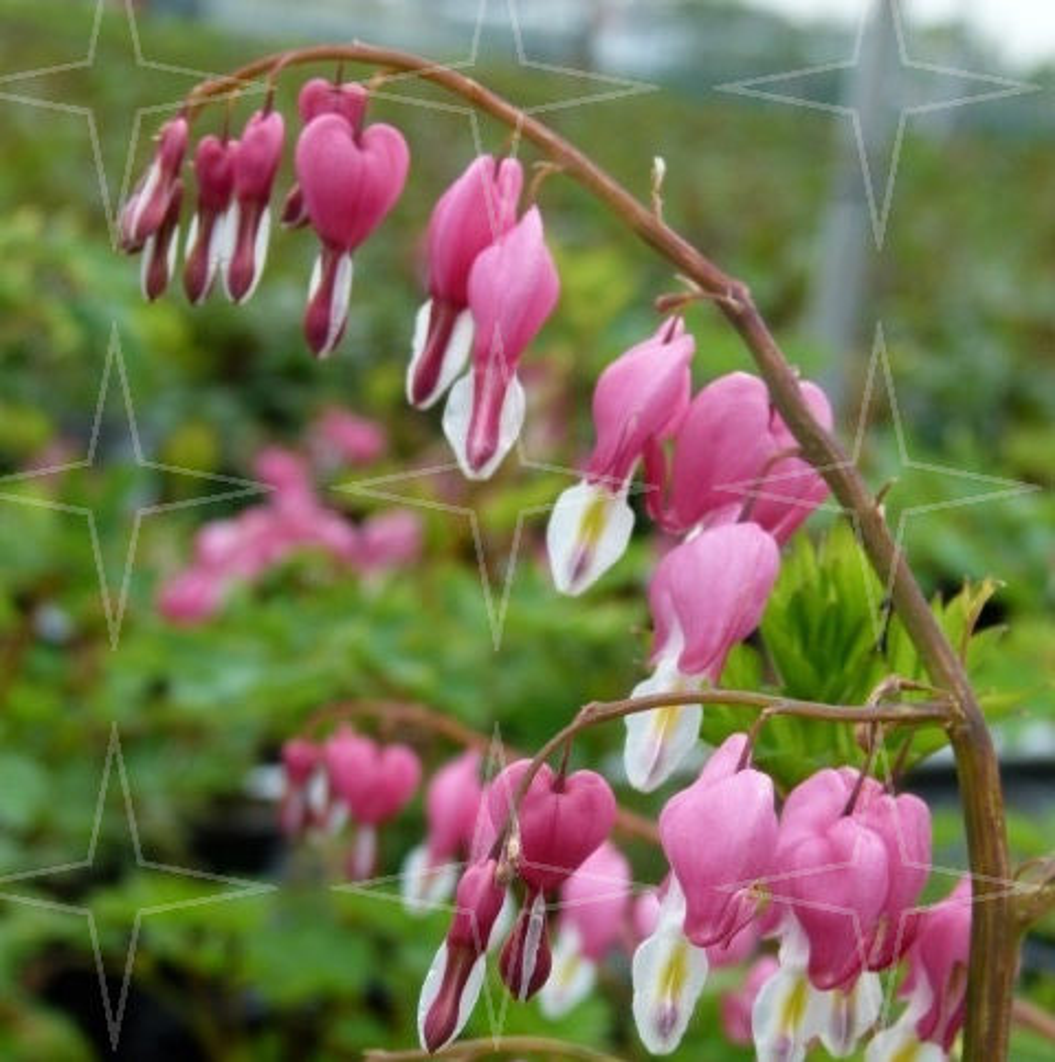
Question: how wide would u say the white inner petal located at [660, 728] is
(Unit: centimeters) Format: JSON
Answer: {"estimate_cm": 0.8}

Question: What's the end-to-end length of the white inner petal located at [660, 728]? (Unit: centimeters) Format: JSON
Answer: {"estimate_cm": 1.6}

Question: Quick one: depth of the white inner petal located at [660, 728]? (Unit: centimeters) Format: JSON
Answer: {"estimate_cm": 36.2}

